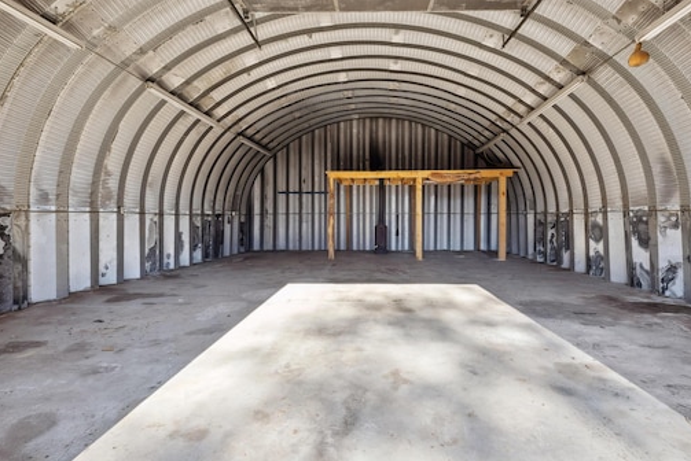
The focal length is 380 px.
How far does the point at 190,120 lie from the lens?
11.8 m

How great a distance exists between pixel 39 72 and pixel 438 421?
340 inches

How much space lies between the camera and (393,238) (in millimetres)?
19054

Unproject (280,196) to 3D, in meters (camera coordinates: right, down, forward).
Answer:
(-3.28, -1.74, 19.69)

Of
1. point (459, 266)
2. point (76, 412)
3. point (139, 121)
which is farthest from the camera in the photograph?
point (459, 266)

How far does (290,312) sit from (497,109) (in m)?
10.0

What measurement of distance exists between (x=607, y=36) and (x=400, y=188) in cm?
1229

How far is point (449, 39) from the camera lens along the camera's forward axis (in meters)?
9.71

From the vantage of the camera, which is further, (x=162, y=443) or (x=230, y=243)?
(x=230, y=243)

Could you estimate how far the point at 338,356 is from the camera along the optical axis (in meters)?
4.67

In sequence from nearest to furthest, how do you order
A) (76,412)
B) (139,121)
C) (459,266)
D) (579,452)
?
(579,452)
(76,412)
(139,121)
(459,266)

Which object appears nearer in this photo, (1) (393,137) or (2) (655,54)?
(2) (655,54)

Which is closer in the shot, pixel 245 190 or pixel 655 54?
pixel 655 54

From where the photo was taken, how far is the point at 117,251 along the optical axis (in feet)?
33.9

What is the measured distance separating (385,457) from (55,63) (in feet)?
28.2

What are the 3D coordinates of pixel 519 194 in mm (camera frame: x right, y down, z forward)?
(7668, -1597, 16152)

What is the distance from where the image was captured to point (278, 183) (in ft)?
64.4

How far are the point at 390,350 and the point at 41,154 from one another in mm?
8009

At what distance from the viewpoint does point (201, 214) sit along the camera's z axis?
49.0 ft

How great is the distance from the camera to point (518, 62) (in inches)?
370

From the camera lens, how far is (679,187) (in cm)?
750

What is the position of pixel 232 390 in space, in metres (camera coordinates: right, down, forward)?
(-1.09, 1.57, 3.79)

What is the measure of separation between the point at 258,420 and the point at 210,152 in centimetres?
1267
